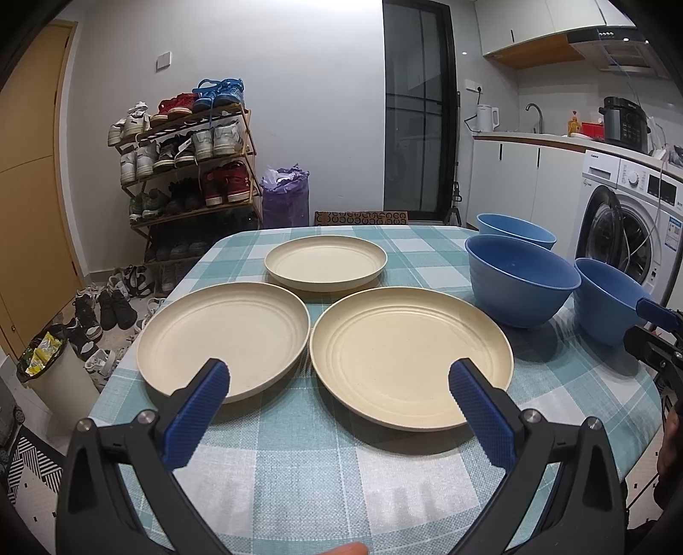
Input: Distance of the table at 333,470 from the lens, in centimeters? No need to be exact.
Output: 15cm
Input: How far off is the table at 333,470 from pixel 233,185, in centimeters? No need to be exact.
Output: 108cm
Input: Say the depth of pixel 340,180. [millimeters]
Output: 1263mm
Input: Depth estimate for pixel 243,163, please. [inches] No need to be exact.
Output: 40in
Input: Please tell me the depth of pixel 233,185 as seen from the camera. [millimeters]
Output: 977mm
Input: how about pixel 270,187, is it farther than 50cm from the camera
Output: yes
